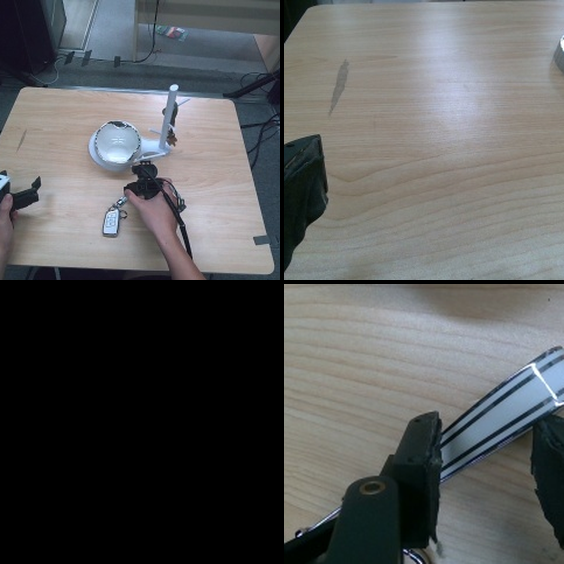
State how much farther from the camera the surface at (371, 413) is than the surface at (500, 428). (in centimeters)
approx. 3.0 centimetres
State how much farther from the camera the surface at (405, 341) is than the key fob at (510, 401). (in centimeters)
approx. 2.6 centimetres
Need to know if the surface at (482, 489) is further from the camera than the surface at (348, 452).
no
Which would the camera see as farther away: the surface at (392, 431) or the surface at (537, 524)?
the surface at (392, 431)
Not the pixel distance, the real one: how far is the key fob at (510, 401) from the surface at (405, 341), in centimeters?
approx. 5.4 centimetres
